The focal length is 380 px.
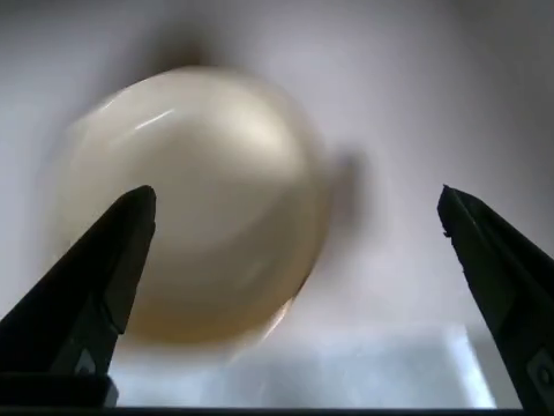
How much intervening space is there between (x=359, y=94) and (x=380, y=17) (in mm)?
53

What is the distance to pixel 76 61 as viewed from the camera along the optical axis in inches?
9.99

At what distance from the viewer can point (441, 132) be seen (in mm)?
204

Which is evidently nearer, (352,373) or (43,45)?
(352,373)

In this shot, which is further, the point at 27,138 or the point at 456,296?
the point at 27,138

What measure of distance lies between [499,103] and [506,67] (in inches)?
0.88

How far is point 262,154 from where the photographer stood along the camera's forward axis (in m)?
0.210

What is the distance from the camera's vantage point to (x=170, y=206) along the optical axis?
211 millimetres

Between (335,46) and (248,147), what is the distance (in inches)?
3.29

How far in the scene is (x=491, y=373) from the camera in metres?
0.181

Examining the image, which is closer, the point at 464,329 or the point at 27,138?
the point at 464,329

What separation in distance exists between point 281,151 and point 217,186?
0.132 feet

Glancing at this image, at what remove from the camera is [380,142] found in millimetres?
208

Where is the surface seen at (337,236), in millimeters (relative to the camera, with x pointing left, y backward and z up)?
(-32, -201, -15)

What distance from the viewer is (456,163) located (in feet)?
0.650

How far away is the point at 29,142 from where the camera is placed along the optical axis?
0.244 metres

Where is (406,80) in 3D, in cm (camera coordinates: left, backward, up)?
(-7.4, -21.5, 7.3)

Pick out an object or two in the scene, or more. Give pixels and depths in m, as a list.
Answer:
- small bowl [193,208]: 0.210 m
